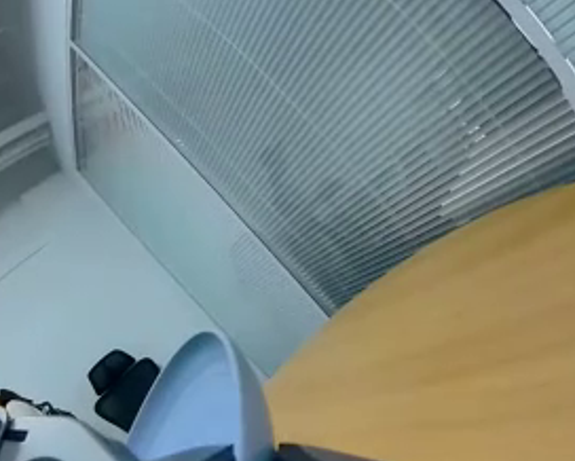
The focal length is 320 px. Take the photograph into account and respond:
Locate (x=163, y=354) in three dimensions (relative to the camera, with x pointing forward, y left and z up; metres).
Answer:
(2.059, 0.888, -0.862)

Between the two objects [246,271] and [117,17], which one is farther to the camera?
[246,271]

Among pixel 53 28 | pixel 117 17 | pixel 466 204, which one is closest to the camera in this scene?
pixel 466 204

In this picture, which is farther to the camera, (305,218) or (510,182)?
(305,218)

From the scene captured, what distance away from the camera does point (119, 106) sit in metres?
1.390

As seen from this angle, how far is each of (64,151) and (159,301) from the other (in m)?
1.348

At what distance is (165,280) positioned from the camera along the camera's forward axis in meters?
2.253

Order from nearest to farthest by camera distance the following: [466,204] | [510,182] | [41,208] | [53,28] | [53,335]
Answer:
[510,182] → [466,204] → [53,28] → [53,335] → [41,208]

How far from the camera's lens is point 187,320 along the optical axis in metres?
2.199

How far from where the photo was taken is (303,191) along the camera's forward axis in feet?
3.504

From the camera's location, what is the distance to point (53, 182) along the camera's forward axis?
2.264m

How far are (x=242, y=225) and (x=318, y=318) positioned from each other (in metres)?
0.529

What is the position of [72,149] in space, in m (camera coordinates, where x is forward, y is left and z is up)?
(1.955, 1.445, 0.608)

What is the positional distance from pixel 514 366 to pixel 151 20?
4.409 ft

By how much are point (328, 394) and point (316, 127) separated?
0.701 m

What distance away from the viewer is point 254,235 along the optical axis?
52.05 inches

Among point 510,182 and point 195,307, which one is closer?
point 510,182

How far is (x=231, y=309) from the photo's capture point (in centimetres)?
189.1

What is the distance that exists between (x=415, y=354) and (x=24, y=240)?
2.688 metres

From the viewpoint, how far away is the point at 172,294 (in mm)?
2229

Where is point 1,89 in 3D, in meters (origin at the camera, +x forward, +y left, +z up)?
(2.099, 2.350, 1.305)

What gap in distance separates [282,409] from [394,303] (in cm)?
32.9

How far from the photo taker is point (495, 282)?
0.444 metres
